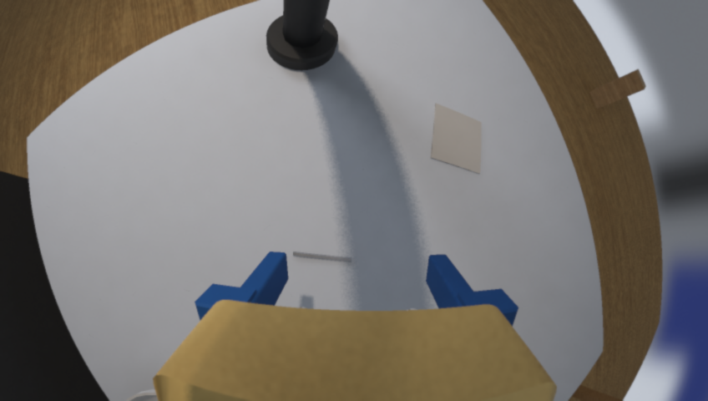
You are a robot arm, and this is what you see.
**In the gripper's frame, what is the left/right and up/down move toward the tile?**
The move is 13.0cm to the right and 8.2cm up.

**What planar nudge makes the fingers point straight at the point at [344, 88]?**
Shift 1.7cm to the left and 13.9cm up.

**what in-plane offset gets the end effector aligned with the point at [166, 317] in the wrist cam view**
Slide 21.0cm to the left and 10.3cm down.

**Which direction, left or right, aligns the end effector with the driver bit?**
Left, no doubt.

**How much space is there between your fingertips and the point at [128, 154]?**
29.3cm, roughly.

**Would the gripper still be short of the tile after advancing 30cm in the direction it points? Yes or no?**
no

